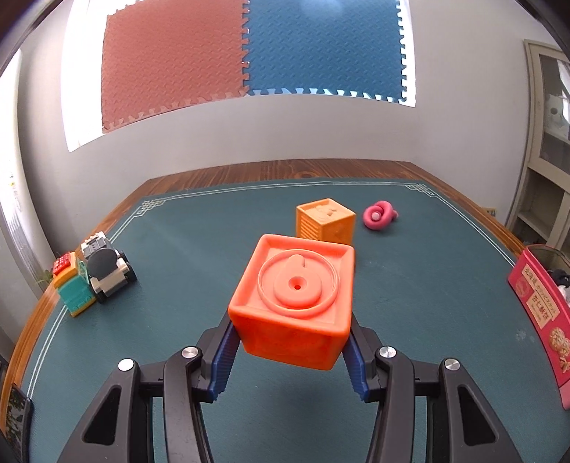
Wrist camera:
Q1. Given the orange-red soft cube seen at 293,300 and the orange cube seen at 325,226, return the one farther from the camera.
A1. orange cube

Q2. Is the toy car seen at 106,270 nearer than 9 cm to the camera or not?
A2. No.

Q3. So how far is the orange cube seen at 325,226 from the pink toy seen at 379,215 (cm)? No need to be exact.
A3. 12

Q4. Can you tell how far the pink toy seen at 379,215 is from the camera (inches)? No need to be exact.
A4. 13

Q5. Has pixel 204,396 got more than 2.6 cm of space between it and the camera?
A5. Yes.

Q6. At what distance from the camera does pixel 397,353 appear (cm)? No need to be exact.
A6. 7

